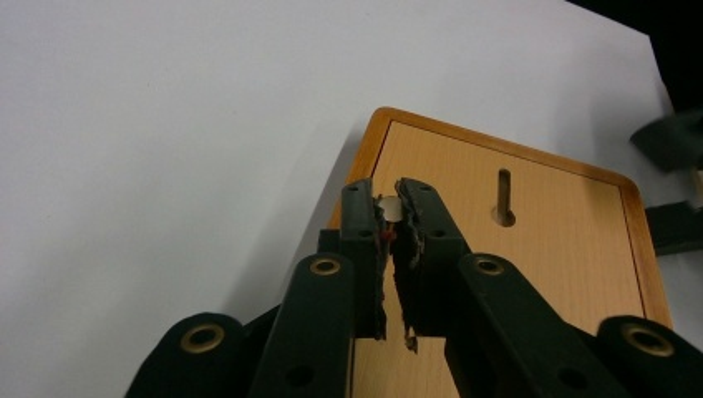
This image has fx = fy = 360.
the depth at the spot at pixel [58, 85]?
Looks like 6.2 inches.
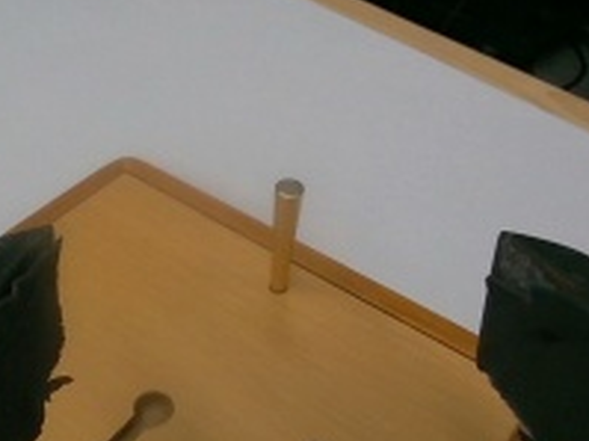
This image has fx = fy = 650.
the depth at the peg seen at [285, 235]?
Looks like 7.2 inches.
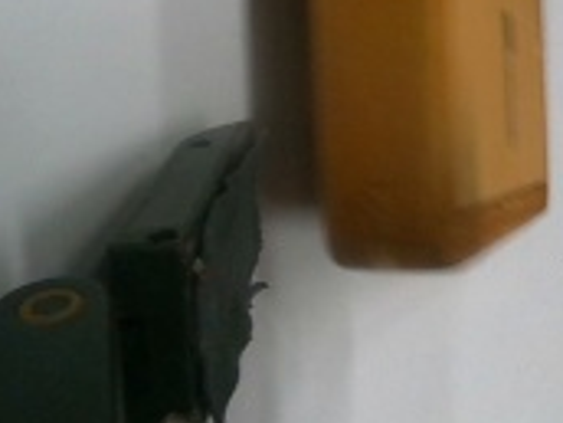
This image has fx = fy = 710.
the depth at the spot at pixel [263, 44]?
Looks like 4.9 inches.
